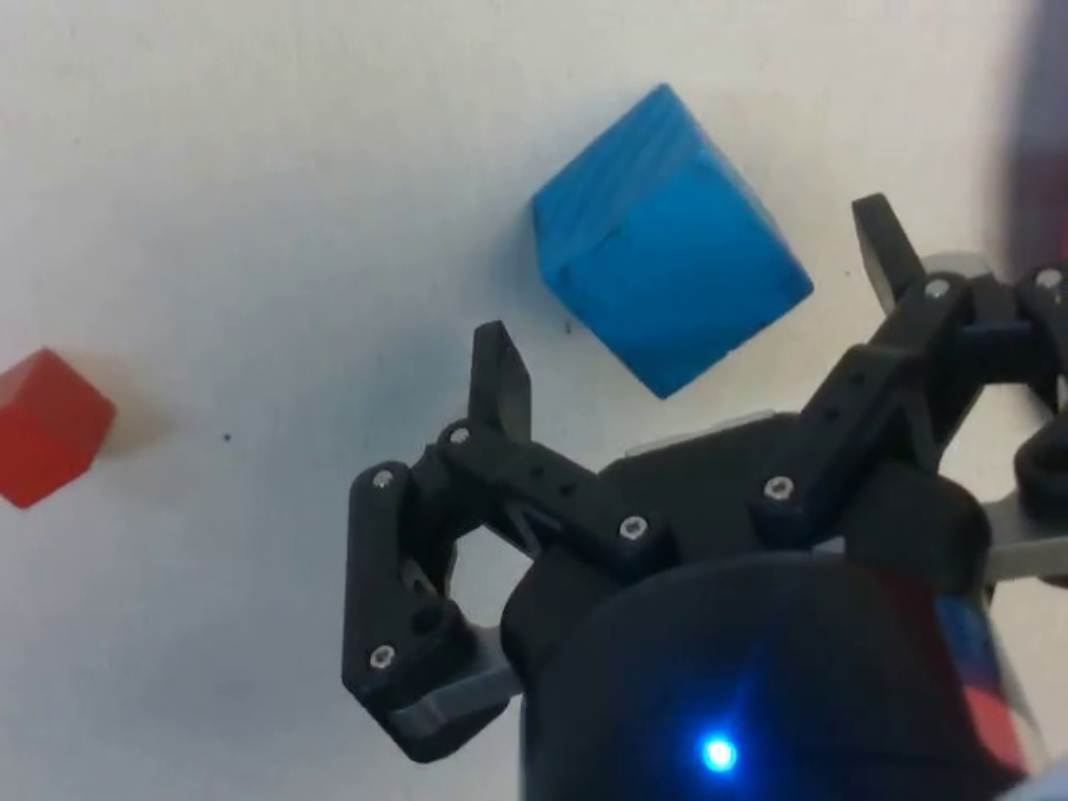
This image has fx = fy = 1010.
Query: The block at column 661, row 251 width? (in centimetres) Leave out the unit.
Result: 4.8
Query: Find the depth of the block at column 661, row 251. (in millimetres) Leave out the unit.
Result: 228
